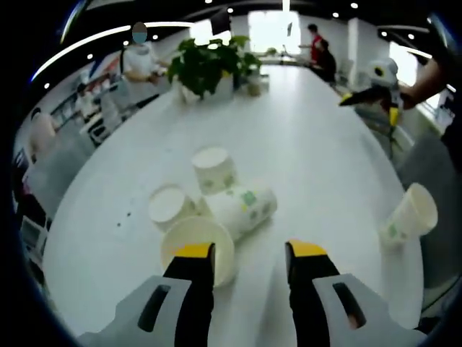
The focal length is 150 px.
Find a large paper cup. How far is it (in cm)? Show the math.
Pixel: (212, 163)
Edges: (195, 174), (233, 163)
Span in the image = √((233 − 195)² + (174 − 163)²) = 40 px
Actual span ≈ 5.3 cm
Distance from the camera = focal length × actual span / span in the image = 150 × 5.3 / 40 = 19.9 cm
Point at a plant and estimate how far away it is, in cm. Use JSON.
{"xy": [199, 66], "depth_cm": 41.2}
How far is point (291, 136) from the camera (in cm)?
36.2
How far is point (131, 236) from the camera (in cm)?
20.7
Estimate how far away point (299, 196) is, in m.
0.24
